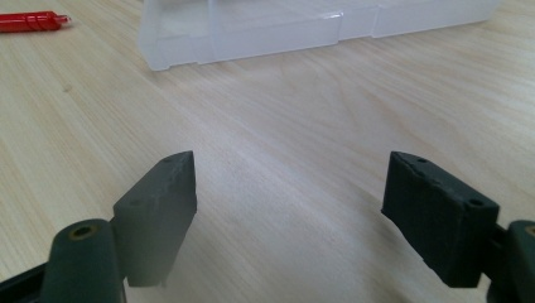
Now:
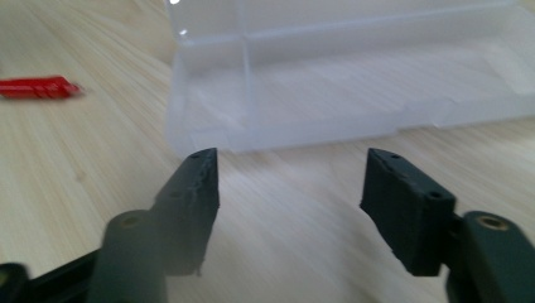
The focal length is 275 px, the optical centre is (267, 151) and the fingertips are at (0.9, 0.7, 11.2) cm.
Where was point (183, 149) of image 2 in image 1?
[155, 59]
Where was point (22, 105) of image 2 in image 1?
[11, 38]
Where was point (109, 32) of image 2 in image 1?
out of view
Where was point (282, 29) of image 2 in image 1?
out of view
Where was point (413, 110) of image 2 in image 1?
[350, 21]
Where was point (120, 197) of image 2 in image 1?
[102, 102]
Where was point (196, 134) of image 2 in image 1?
[165, 42]
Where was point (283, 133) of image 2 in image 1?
[241, 44]
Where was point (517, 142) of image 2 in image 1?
[438, 45]
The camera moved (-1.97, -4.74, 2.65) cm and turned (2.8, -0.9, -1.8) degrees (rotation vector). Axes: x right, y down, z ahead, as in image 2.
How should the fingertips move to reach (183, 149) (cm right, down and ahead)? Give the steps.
In image 1: (155, 59)
Lens distortion: small
With the camera's turn undone = (155, 59) rotated by (-2.8, 0.9, 1.8) degrees = (164, 71)
Disparity in y = 71 − 149 = -78 px
Pixels from centre = 71 − 151 = -80 px
Depth = (focal length × move down − pixels from centre × move ahead) / disparity = (275 × (-4.74) − (-80) × 2.65) / (-78) = (-1303.5 − (-212)) / (-78) = -1091.5 / (-78) = 14.0 cm
Right of the camera = (x − centre x) × depth / focal length = (183 − 267) × 14.0 / 275 = -4.3 cm
Down from the camera = (y − centre y) × depth / focal length = (149 − 151) × 14.0 / 275 = -0.1 cm
Offset = (right, down, depth) − fingertips = (-4.3, -0.1, 14.0) − (0.9, 0.7, 11.2) = (-5.2, -0.8, 2.8) cm
Between the fingers? no
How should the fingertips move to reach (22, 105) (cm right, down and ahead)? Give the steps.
In image 1: (11, 38)
Lens distortion: small
With the camera's turn undone = (11, 38) rotated by (-2.8, 0.9, 1.8) degrees = (27, 47)
Disparity in y = 47 − 105 = -58 px
Pixels from centre = 47 − 151 = -104 px
Depth = (focal length × move down − pixels from centre × move ahead) / disparity = (275 × (-4.74) − (-104) × 2.65) / (-58) = (-1303.5 − (-275.6)) / (-58) = -1027.9 / (-58) = 17.7 cm
Right of the camera = (x − centre x) × depth / focal length = (22 − 267) × 17.7 / 275 = -15.8 cm
Down from the camera = (y − centre y) × depth / focal length = (105 − 151) × 17.7 / 275 = -3.0 cm
Offset = (right, down, depth) − fingertips = (-15.8, -3.0, 17.7) − (0.9, 0.7, 11.2) = (-16.7, -3.7, 6.5) cm
Between the fingers? no
